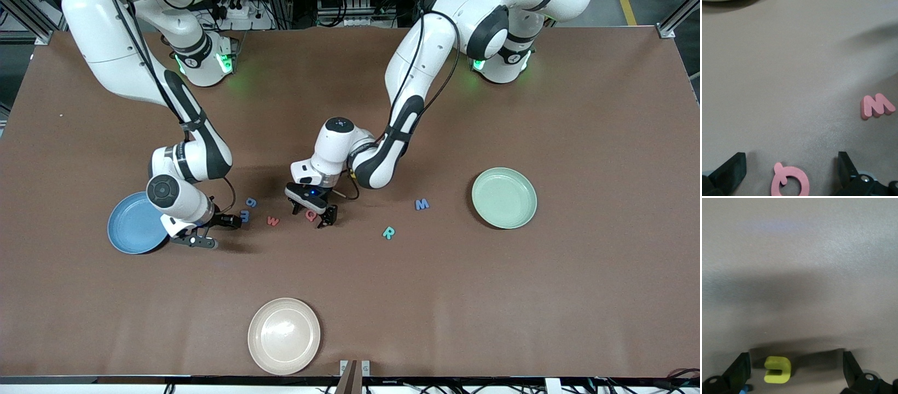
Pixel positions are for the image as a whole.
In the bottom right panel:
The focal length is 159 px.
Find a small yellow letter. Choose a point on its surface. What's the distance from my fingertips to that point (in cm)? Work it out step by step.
Where the fingertips would meet: at (797, 354), depth: about 16.4 cm
Small yellow letter: at (777, 369), depth: about 14.4 cm
Ahead = object depth - fingertip depth = 14.4 - 16.4 = -2.0 cm
Right of the fingertips: about -1.6 cm
Down from the fingertips: about 0.7 cm
Straight-line distance = sqrt(ahead^2 + right^2 + down^2) = sqrt((-2.0)^2 + (-1.6)^2 + 0.7^2) = 2.7 cm
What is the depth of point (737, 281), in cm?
13.6
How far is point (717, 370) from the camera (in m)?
0.151
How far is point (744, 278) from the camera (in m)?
0.136
